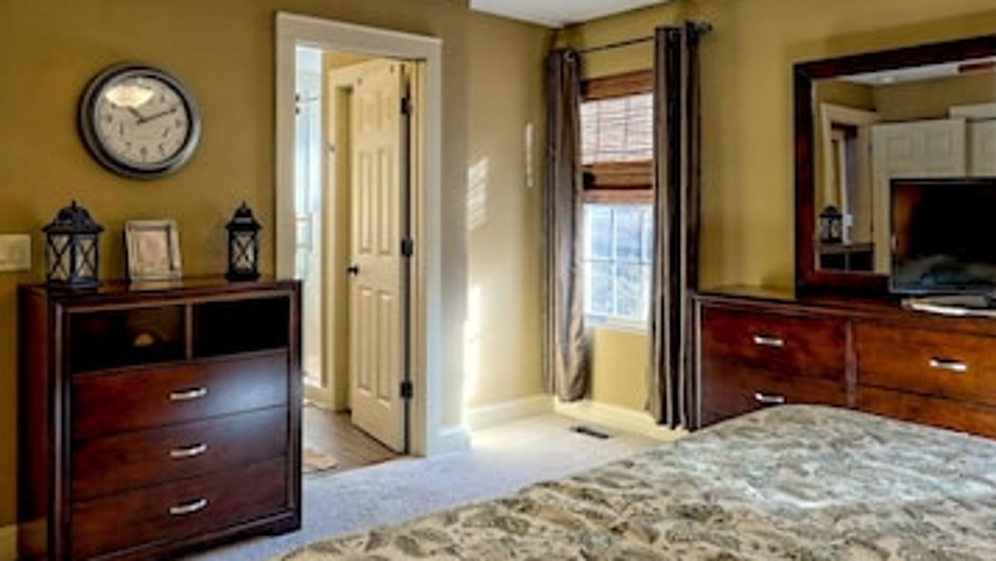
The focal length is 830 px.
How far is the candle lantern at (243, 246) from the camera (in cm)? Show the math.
Edges: (242, 202), (245, 280)
Physical size ~ 33.8 cm
Size in pixels = sqrt((245 - 242)**2 + (280 - 202)**2) = 78 px
Distance = focal length * physical size / size in pixels = 830 * 33.8 / 78 = 359.7 cm
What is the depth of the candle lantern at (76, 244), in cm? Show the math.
Edges: (76, 199), (76, 289)
Physical size ~ 33.7 cm
Size in pixels = 289 - 199 = 90 px
Distance = focal length * physical size / size in pixels = 830 * 33.7 / 90 = 310.8 cm
